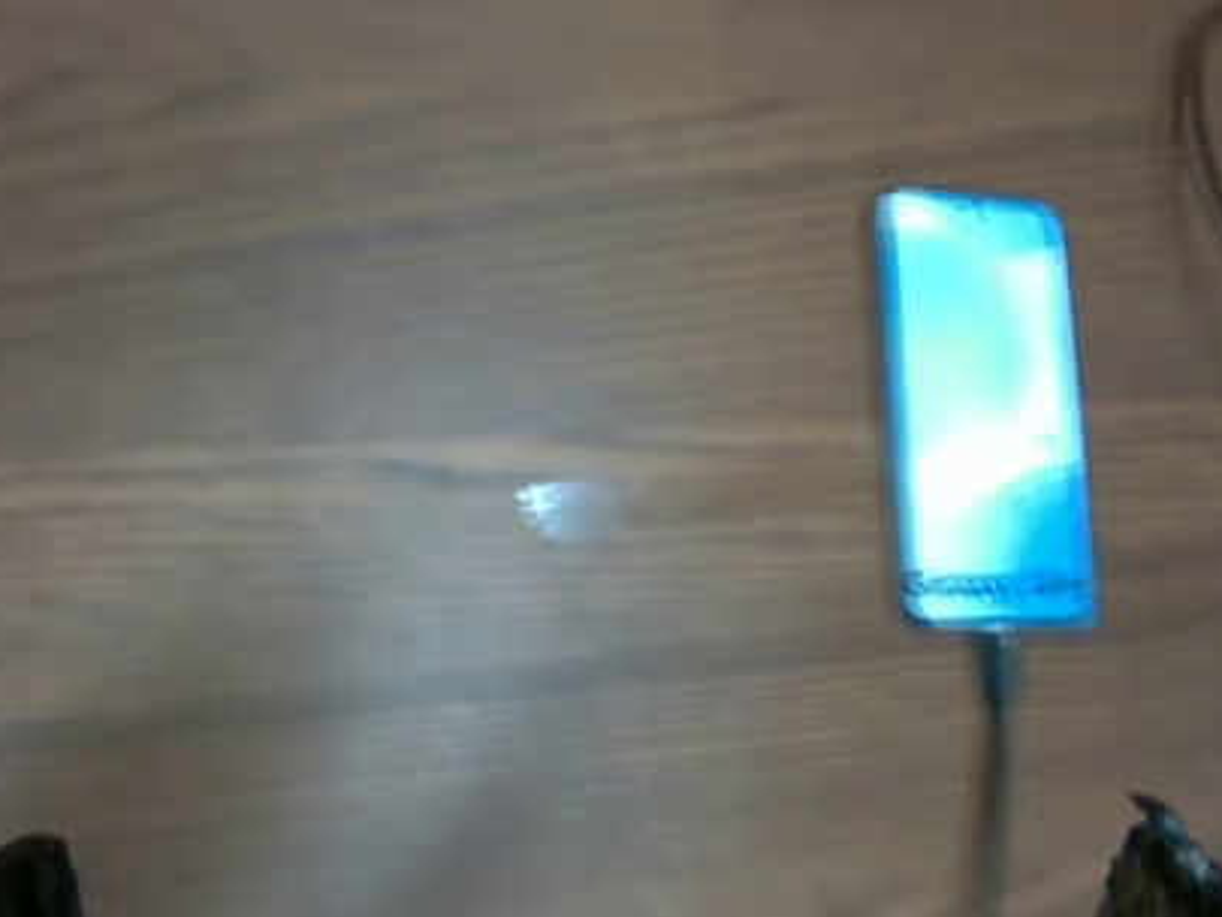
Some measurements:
Input: What is the longest measurement of the phone?
Options: 15.9 centimeters | 28.2 centimeters
Output: 15.9 centimeters
